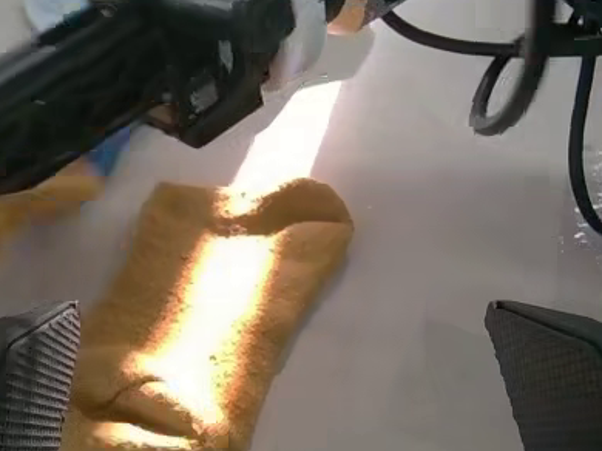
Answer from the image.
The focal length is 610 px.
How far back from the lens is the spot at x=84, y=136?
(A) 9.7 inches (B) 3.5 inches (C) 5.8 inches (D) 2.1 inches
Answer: C
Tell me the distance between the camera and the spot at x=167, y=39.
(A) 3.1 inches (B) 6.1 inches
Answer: B
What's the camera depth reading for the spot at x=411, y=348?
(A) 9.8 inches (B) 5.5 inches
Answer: A
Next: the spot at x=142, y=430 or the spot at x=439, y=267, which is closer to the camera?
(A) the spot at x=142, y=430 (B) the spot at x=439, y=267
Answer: A
